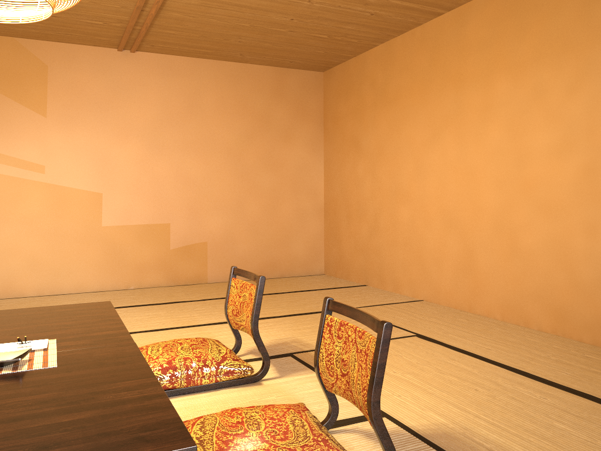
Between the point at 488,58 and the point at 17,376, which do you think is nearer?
the point at 17,376

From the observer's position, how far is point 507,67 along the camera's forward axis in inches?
151

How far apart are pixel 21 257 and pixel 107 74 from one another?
2.02m

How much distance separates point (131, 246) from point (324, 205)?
92.8 inches

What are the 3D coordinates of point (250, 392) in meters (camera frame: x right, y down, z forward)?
(-0.24, 0.76, 2.52)

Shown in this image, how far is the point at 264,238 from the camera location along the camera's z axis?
6.18 metres

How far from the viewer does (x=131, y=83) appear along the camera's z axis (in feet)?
17.9

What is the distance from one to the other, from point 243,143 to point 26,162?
88.4 inches

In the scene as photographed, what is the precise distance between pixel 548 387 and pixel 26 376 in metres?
2.30

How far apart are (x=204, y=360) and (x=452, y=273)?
261 centimetres

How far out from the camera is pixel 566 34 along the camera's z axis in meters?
3.39

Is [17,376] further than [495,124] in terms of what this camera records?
No

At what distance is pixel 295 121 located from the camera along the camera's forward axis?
627cm

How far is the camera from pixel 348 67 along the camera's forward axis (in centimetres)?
586

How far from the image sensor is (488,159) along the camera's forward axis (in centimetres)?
403

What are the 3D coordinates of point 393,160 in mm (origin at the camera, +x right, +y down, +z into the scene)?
(921, -745, 5151)

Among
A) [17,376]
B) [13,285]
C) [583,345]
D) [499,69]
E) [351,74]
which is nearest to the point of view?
[17,376]

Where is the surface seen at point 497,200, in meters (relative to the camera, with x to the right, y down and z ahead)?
(1.50, -0.27, 3.96)

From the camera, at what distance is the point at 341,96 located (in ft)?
19.7

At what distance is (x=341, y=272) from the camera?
615 cm

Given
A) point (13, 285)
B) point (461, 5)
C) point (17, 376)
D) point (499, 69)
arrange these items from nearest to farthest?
point (17, 376) → point (499, 69) → point (461, 5) → point (13, 285)

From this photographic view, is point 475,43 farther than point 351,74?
No

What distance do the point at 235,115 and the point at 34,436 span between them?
16.5 ft
